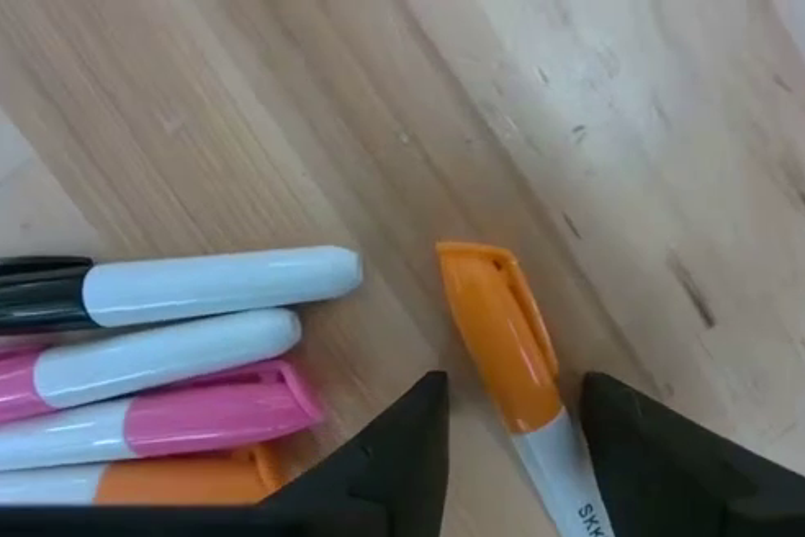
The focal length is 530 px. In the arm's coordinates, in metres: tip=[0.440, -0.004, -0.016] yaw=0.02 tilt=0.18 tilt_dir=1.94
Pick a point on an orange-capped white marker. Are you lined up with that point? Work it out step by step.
Orange-capped white marker: pixel (499, 320)
Where the gripper would land: (517, 387)
Error right in the image ≈ -0.004 m
Error up in the image ≈ 0.018 m
Image right, in the arm's axes = (cos(yaw), sin(yaw)) = (cos(0.02), sin(0.02)) = (1.000, 0.020)
Image up, in the arm's axes = (-sin(yaw), cos(yaw)) = (-0.020, 1.000)
Move = error right · image right + error up · image up = -0.004 · (1.000, 0.020) + 0.018 · (-0.020, 1.000) = (-0.004, 0.018) m
Target = tip + move = (0.440, -0.004) + (-0.004, 0.018) = (0.436, 0.014) m
Distance to move = √((-0.004)² + 0.018²) = 0.018 m
Lined up (within 0.02 m)? 0.018 < 0.02, so yes
